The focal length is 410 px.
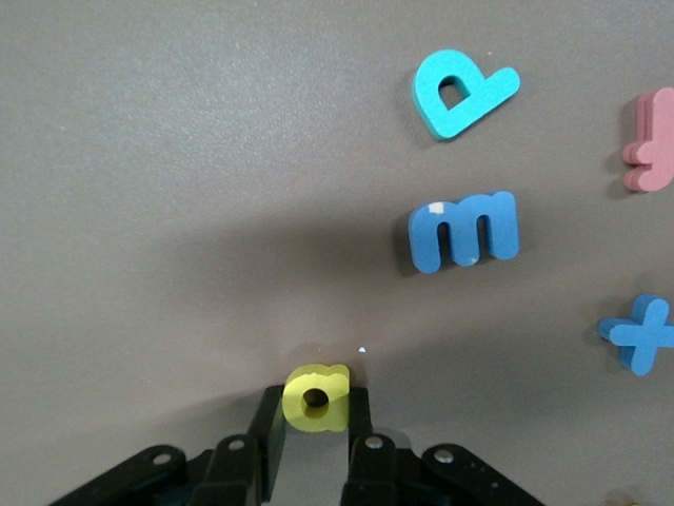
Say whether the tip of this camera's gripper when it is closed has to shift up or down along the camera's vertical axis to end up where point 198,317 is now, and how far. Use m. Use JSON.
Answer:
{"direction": "up", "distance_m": 0.040}

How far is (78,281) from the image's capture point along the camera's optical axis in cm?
14.6

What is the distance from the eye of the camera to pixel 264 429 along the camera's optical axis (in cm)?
13.0

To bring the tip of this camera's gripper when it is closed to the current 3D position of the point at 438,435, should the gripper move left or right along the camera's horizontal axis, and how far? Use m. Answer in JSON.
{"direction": "right", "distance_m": 0.050}

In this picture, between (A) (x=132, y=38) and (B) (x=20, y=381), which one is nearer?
(A) (x=132, y=38)

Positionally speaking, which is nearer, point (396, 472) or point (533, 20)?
point (396, 472)

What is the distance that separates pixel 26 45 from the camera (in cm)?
13.1

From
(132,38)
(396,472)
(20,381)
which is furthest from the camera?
(20,381)

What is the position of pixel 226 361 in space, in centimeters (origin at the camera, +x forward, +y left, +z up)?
(15.4, 4.3, -3.9)

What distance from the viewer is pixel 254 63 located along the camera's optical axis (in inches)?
5.29

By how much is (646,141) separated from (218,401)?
0.588ft

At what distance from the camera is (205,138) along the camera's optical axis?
0.139 metres

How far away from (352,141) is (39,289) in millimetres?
124

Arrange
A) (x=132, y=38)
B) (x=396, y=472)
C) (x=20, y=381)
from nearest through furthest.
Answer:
1. (x=396, y=472)
2. (x=132, y=38)
3. (x=20, y=381)

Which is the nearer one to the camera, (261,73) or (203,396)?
(261,73)

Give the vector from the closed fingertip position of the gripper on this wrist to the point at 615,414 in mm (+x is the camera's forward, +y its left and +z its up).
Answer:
(1, -123, -2)

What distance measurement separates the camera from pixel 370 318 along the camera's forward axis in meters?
0.153

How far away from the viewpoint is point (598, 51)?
138 mm

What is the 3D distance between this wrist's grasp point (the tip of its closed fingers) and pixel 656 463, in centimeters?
14.5

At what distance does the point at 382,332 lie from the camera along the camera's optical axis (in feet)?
0.507

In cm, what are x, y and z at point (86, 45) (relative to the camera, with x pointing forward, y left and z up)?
(13.2, 8.2, 6.9)

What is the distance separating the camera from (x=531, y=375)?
16.1 cm

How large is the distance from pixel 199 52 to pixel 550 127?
12.2 cm

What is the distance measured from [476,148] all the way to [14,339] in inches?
7.16

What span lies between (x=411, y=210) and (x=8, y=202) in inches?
5.52

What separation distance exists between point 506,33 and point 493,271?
0.082 metres

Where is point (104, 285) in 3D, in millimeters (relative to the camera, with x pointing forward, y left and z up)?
(147, 85, -10)
